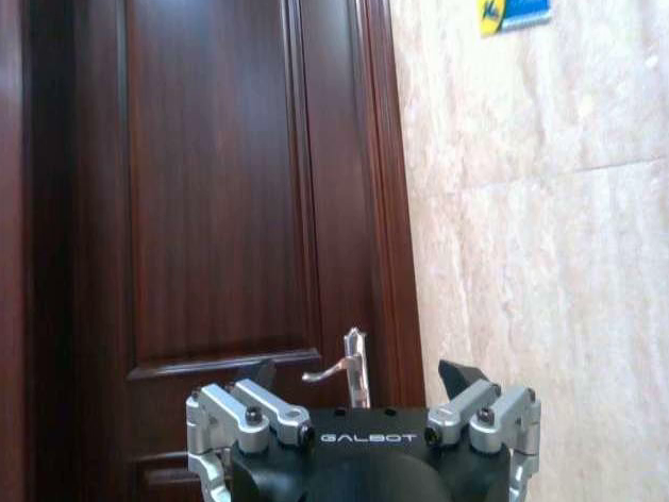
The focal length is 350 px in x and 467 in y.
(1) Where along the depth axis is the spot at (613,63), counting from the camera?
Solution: 568 mm.
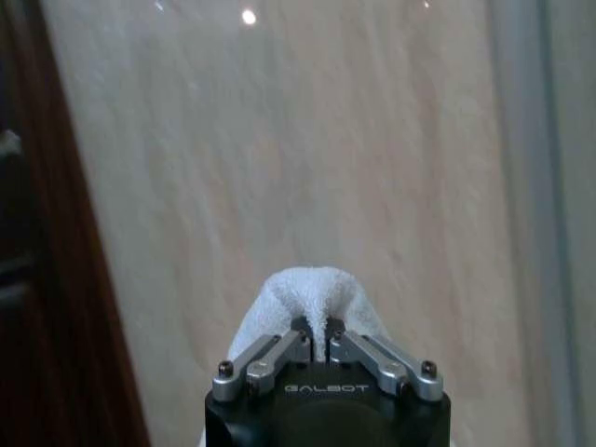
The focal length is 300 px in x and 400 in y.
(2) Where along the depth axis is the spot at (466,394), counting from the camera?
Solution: 365 mm.
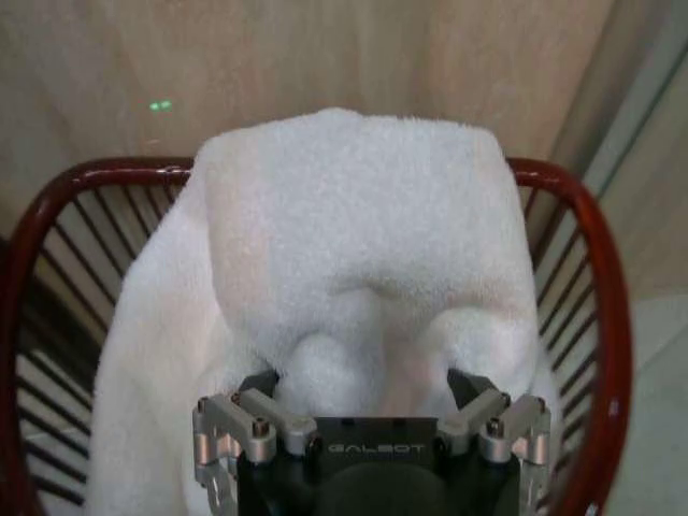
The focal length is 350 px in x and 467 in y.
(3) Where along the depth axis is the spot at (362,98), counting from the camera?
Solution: 282 mm.
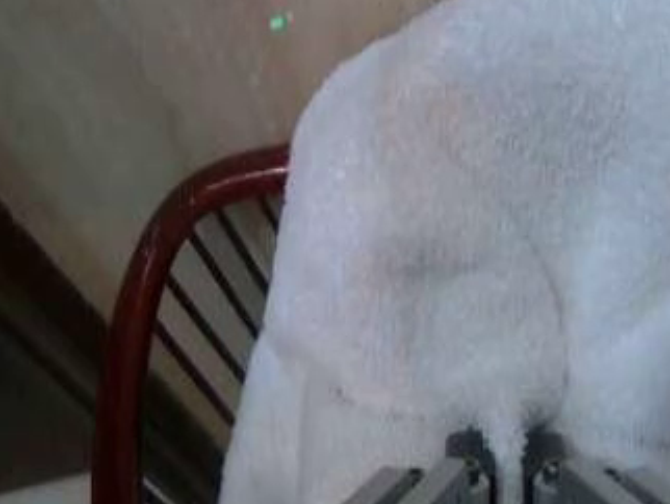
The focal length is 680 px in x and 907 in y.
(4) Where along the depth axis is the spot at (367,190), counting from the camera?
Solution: 193 mm.
